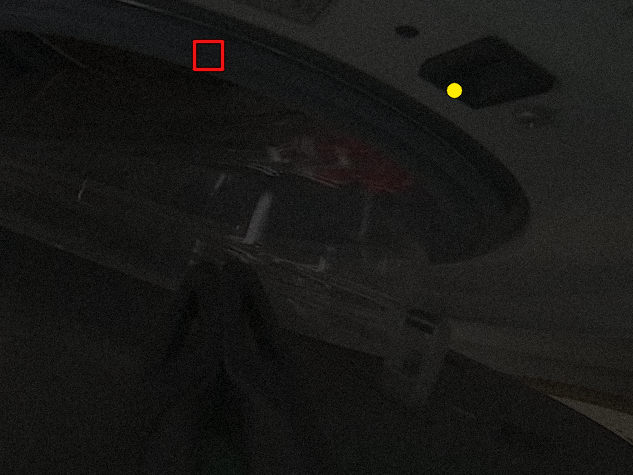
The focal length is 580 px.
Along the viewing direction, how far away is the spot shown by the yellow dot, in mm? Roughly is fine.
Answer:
145 mm from the camera.
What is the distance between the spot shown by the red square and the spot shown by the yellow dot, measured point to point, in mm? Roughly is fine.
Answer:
Estimated: 62 mm.
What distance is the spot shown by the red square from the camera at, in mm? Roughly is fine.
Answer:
Close to 146 mm.
